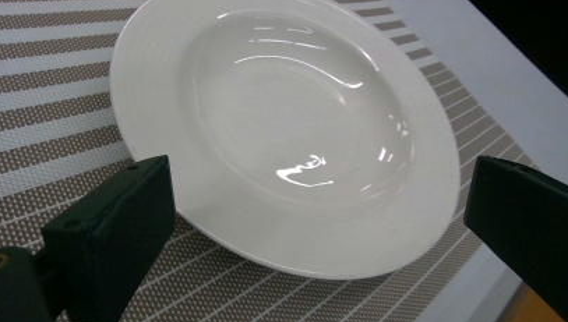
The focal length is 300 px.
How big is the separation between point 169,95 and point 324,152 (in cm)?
9.9

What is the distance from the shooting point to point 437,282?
0.187 meters

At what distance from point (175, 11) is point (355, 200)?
0.502ft

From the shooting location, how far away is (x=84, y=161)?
0.491 feet

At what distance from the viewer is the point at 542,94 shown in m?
0.386

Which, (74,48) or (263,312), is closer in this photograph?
(263,312)

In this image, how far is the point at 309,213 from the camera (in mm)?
157

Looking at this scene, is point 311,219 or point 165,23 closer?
point 311,219

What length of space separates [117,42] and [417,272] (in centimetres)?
21.1

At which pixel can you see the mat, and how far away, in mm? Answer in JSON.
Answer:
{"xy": [55, 120], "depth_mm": 155}

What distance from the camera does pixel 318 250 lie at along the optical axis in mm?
134

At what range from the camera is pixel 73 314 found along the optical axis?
0.194 feet

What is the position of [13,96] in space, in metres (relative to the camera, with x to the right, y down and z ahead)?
(-0.136, -0.032, 0.153)

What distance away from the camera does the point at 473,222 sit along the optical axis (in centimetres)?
9.2

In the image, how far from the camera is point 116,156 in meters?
0.156

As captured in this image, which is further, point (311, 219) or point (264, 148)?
point (264, 148)

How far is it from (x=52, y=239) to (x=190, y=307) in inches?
3.73

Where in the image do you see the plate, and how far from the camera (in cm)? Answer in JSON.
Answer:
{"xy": [285, 126], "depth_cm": 19.9}

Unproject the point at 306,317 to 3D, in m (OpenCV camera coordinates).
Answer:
(0.011, 0.078, 0.150)
